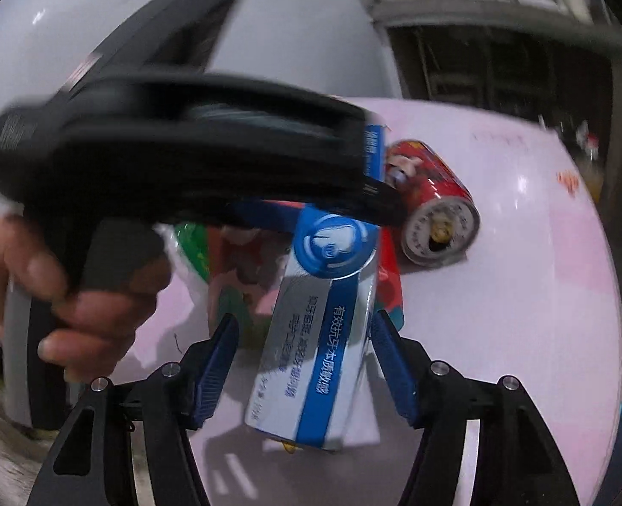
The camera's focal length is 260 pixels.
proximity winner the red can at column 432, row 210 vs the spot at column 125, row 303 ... spot at column 125, row 303
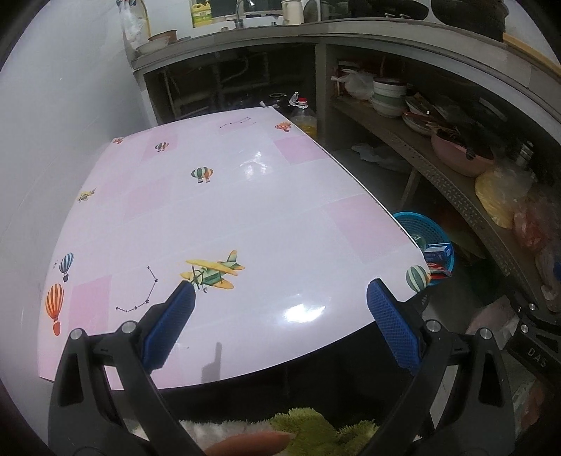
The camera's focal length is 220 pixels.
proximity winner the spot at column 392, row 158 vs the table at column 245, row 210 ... table at column 245, row 210
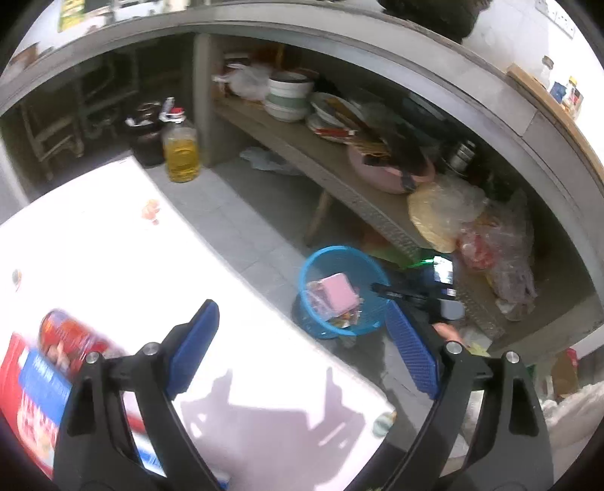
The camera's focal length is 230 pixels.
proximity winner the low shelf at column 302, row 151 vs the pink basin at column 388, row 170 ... pink basin
